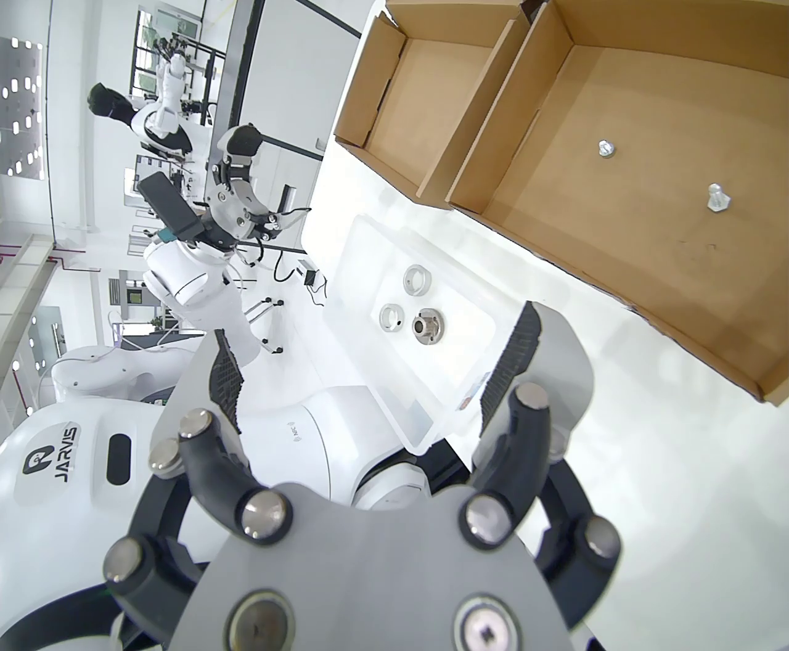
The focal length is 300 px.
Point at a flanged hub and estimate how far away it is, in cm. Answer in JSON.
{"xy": [428, 323], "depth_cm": 43.1}
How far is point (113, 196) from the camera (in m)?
4.819
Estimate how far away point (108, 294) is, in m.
4.976
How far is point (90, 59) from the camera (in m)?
3.718
